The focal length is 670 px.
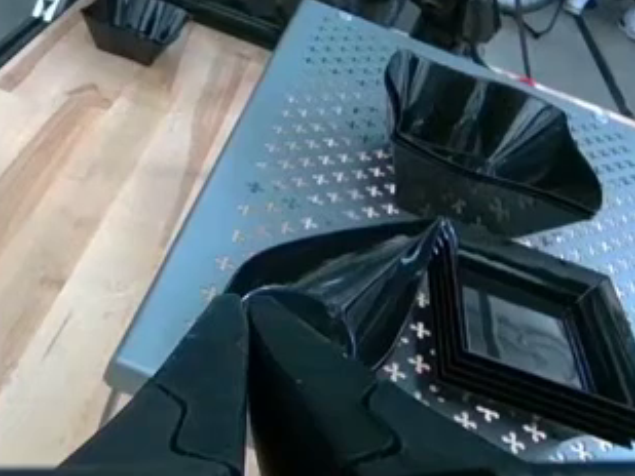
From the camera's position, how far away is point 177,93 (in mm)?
583

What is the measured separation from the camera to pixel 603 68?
3792 mm

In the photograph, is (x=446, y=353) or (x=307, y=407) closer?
(x=307, y=407)

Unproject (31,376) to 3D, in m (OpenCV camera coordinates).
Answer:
(-0.151, 0.074, 0.335)

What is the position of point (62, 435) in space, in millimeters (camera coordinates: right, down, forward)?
(-127, 100, 319)

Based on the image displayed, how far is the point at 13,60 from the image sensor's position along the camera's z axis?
0.529 m

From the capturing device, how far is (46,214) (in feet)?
1.378

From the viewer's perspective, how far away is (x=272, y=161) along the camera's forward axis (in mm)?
287

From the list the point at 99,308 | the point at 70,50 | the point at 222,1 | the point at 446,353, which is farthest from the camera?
the point at 222,1

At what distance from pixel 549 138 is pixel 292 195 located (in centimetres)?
12.7

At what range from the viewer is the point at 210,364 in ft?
0.261

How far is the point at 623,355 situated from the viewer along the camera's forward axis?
229mm

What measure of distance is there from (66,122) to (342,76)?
24.5 cm

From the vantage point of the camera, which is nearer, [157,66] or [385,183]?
[385,183]

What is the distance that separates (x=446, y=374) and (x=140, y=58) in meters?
0.475

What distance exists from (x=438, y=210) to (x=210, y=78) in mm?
387

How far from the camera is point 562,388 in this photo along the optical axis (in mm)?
211

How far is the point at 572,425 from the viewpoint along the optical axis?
0.703 ft

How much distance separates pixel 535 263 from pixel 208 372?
195mm

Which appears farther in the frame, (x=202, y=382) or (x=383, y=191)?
(x=383, y=191)

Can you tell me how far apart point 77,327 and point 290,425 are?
0.318 m

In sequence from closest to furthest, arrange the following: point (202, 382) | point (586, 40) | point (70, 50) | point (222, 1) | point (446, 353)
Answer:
point (202, 382)
point (446, 353)
point (70, 50)
point (222, 1)
point (586, 40)

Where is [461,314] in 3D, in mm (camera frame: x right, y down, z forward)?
(44, 24, 222)
